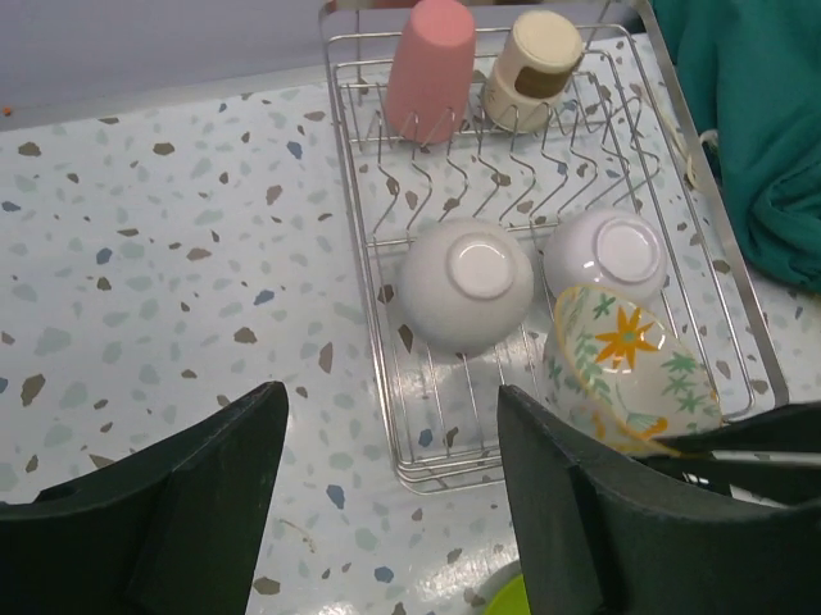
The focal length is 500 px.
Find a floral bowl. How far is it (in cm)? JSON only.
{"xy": [629, 385], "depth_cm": 28.7}
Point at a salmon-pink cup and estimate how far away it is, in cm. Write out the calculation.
Position in the image: (431, 73)
Endpoints: (393, 62), (471, 78)
Span in pixels = √((471 - 393)² + (78 - 62)²) = 80 px
Actual span ≈ 6.9 cm
Distance from the camera = focal length · actual span / span in pixels = 500 · 6.9 / 80 = 43.1 cm
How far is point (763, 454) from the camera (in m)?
0.246
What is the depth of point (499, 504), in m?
0.433
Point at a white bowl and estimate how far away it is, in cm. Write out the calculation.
Position in the image: (466, 278)
Endpoints: (416, 333), (512, 238)
Span in pixels = √((512 - 416)² + (333 - 238)²) = 135 px
Actual span ≈ 11.0 cm
Distance from the camera = focal length · actual span / span in pixels = 500 · 11.0 / 135 = 40.7 cm
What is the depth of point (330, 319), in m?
0.455
